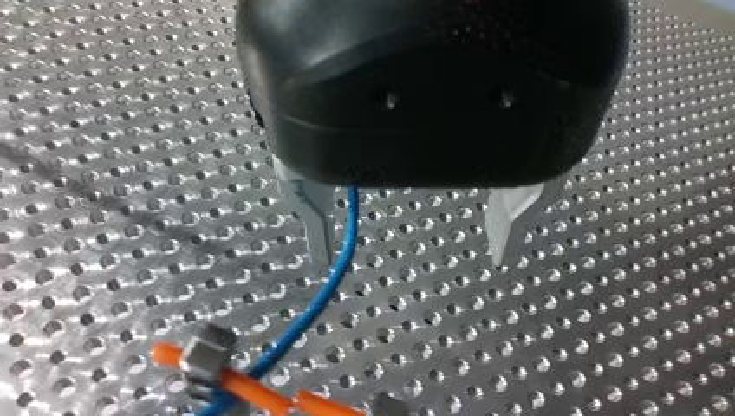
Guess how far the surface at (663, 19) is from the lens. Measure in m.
It's 0.551 m away.
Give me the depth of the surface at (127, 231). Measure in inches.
Estimated at 10.8 in.
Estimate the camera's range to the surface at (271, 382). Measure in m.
Roughly 0.243 m from the viewpoint.
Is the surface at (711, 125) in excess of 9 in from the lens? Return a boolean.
True
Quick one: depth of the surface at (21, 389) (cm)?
22.0 cm.
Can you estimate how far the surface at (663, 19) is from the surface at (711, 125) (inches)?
~6.5 in
